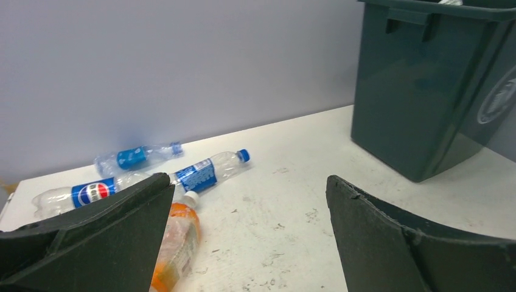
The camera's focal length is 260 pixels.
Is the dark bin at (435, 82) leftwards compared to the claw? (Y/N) N
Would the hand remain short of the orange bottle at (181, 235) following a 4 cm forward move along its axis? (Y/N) Y
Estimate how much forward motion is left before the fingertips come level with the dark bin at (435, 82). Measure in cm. 29.1
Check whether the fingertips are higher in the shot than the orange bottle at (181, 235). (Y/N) Y
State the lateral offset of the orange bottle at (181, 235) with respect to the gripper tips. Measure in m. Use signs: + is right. -0.114
